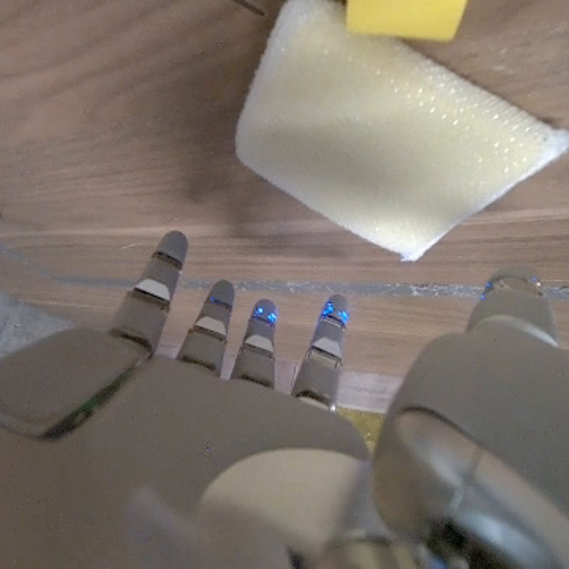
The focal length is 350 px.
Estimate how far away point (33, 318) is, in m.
0.631
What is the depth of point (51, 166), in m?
0.218
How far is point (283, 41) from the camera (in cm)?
11.0
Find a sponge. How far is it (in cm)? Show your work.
Pixel: (389, 135)
Edges: (260, 63), (492, 202)
Span in pixels = √((492 - 260)² + (202 - 63)²) = 270 px
Real span ≈ 10.0 cm
Distance from the camera = focal length · real span / span in pixels = 350 · 10.0 / 270 = 13.0 cm
